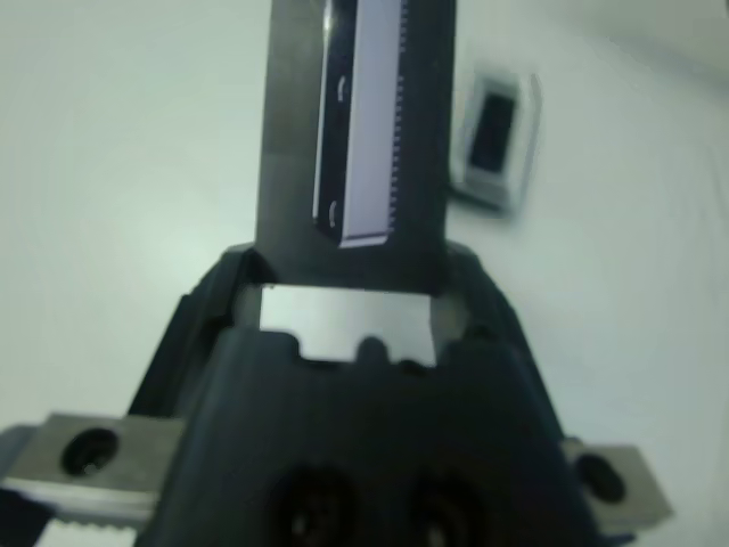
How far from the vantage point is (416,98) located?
0.095m

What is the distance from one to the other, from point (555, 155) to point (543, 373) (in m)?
0.150

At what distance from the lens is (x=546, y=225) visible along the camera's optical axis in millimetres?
214

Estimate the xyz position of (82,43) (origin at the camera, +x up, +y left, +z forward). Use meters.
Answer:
(0.160, 0.182, 0.227)

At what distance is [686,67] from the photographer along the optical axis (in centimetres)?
28.7

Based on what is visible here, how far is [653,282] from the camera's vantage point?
0.677 ft

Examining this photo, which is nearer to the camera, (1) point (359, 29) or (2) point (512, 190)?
(1) point (359, 29)

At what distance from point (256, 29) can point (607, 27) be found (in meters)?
0.304

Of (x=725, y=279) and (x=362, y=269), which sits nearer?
(x=362, y=269)

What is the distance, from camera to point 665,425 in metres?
0.174

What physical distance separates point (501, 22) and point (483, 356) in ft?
1.065

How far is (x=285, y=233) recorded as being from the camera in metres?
0.099

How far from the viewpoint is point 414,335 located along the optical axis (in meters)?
0.183

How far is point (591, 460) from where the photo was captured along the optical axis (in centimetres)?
5.3

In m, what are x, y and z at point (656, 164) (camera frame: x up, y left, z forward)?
(0.080, -0.226, 0.239)

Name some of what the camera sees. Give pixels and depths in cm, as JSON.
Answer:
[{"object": "lid", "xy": [366, 124], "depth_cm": 9.6}, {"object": "box", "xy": [498, 144], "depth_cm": 20.7}]

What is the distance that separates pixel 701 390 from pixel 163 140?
35.2cm

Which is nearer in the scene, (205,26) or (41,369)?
(41,369)
